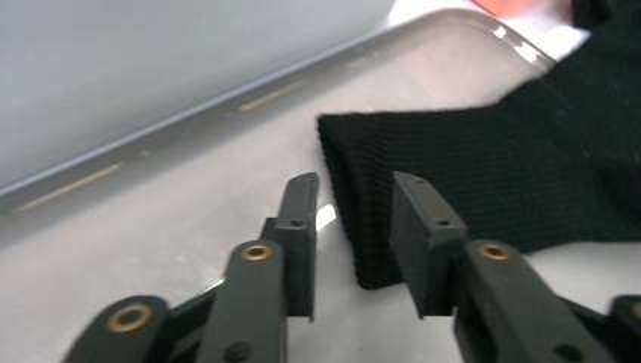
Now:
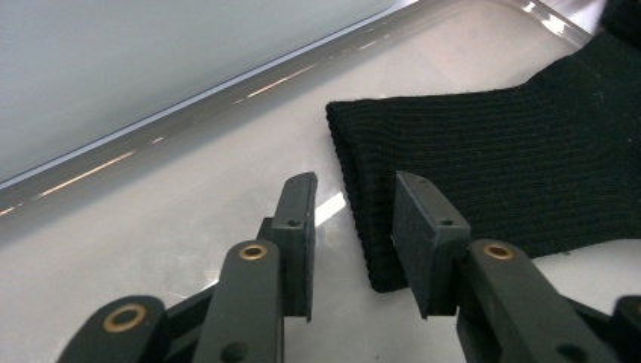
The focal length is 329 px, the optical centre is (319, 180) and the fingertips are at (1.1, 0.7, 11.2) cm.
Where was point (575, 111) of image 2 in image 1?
[540, 128]
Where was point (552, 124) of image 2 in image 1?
[520, 139]
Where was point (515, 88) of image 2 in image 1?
[488, 107]
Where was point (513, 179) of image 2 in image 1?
[484, 188]
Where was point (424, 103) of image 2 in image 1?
[405, 118]
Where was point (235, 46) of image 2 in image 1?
[230, 62]
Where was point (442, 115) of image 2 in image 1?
[422, 129]
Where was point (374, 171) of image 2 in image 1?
[365, 175]
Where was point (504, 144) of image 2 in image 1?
[477, 156]
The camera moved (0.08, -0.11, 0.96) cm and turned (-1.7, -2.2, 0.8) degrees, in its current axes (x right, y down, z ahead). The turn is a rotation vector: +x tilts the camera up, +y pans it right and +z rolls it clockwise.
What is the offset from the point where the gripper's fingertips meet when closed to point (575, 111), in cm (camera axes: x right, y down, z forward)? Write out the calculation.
Same point in image 1: (540, 128)
Lens distortion: small
Corrected for the turn = (540, 128) rotated by (1.7, 2.2, -0.8) degrees = (559, 113)
Disparity in x = 559 − 575 = -16 px
Pixels from centre = 559 − 319 = 240 px
Depth = (focal length × move right − pixels from centre × move ahead) / disparity = (329 × 0.08 − 240 × 0.96) / (-16) = (26.32 − 230.4) / (-16) = -204.08 / (-16) = 12.8 cm
Right of the camera = (x − centre x) × depth / focal length = (575 − 319) × 12.8 / 329 = 10.0 cm
Down from the camera = (y − centre y) × depth / focal length = (111 − 180) × 12.8 / 329 = -2.7 cm
Offset = (right, down, depth) − fingertips = (10.0, -2.7, 12.8) − (1.1, 0.7, 11.2) = (8.9, -3.4, 1.6) cm
Between the fingers? no
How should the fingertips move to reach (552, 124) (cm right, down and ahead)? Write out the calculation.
Same point in image 1: (520, 139)
Lens distortion: small, but there's too little parallax to triangulate reliably
Depth by eye ≈ 13.0 cm
Right of the camera = (x − centre x) × depth / focal length = (552 − 319) × 13.0 / 329 = 9.2 cm
Down from the camera = (y − centre y) × depth / focal length = (124 − 180) × 13.0 / 329 = -2.2 cm
Offset = (right, down, depth) − fingertips = (9.2, -2.2, 13.0) − (1.1, 0.7, 11.2) = (8.1, -2.9, 1.8) cm
Between the fingers? no
